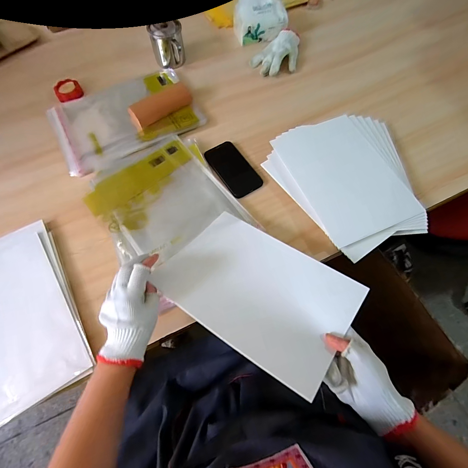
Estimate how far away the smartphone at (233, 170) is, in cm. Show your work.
Edge pixels: (215, 146), (252, 192)
Physical span across the line of sight ~ 13.4 cm
Span in pixels = sqrt((252 - 215)**2 + (192 - 146)**2) = 59 px
Focal length ~ 270 px
Depth = focal length * physical span / span in pixels = 270 * 13.4 / 59 = 61.3 cm
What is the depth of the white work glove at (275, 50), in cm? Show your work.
Edge pixels: (251, 60), (297, 60)
Physical span across the line of sight ~ 13.0 cm
Span in pixels = 297 - 251 = 46 px
Depth = focal length * physical span / span in pixels = 270 * 13.0 / 46 = 76.3 cm
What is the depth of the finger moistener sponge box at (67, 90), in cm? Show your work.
Edge pixels: (55, 94), (81, 85)
Physical span across the line of sight ~ 7.3 cm
Span in pixels = sqrt((81 - 55)**2 + (94 - 85)**2) = 28 px
Depth = focal length * physical span / span in pixels = 270 * 7.3 / 28 = 70.4 cm
